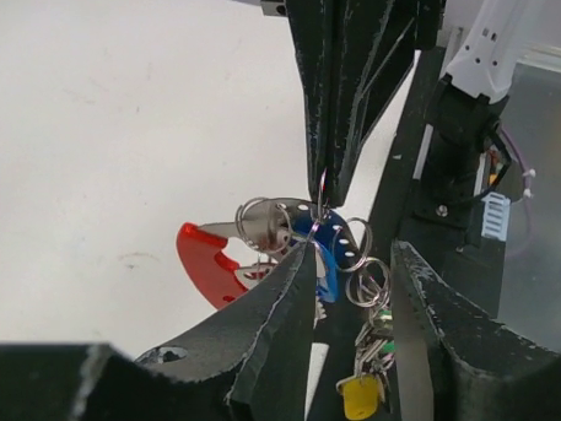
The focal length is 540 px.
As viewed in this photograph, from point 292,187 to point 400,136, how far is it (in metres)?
0.170

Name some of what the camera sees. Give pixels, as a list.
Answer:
- red clip (206, 260)
- yellow key (360, 394)
- blue key (332, 257)

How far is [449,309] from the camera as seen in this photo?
0.092m

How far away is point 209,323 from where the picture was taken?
0.092 m

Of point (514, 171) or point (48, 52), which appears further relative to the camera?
point (48, 52)

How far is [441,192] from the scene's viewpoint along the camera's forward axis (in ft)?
2.101

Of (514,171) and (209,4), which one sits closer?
(514,171)

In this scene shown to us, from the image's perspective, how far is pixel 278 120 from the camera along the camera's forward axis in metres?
0.738

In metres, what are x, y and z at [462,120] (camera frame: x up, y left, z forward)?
(0.099, -0.202, 0.566)

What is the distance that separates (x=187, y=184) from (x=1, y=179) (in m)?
0.221

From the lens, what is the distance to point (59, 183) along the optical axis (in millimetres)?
689

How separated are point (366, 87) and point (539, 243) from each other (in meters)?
0.510

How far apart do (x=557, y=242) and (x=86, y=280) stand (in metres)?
0.543

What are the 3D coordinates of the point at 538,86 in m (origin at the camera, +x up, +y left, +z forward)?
(0.191, -0.397, 0.765)

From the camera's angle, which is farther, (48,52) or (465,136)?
(48,52)

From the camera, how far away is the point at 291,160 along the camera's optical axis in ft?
2.282

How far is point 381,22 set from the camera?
16.9 centimetres

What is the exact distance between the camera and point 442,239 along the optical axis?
612 millimetres
